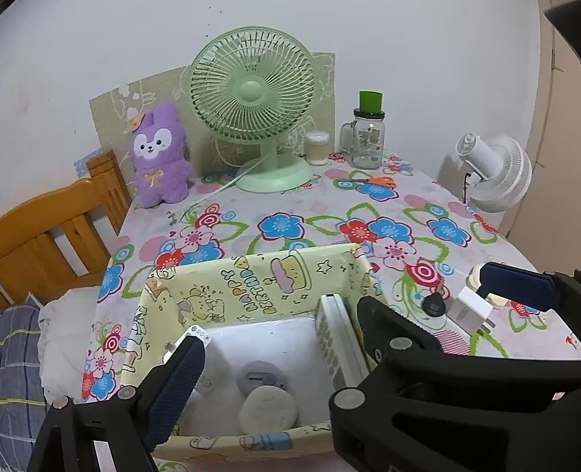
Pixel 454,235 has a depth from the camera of 0.388 meters.
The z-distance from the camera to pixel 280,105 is 0.394 meters.
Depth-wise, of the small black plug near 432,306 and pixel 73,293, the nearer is the small black plug near 432,306.
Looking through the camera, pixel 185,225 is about 0.456 meters away.
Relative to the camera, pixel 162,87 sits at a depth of 0.476 meters.
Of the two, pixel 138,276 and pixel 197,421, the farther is pixel 138,276.
